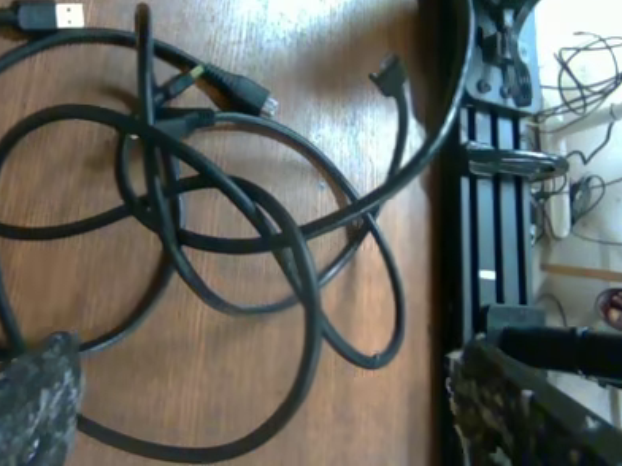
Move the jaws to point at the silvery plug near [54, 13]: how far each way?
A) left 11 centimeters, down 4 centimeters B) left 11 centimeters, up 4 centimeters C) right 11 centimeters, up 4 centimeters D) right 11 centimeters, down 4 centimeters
B)

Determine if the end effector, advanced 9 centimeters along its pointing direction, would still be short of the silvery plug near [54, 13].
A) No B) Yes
B)

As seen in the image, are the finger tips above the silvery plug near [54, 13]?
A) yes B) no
B)

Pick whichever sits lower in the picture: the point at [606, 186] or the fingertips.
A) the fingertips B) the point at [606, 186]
A)

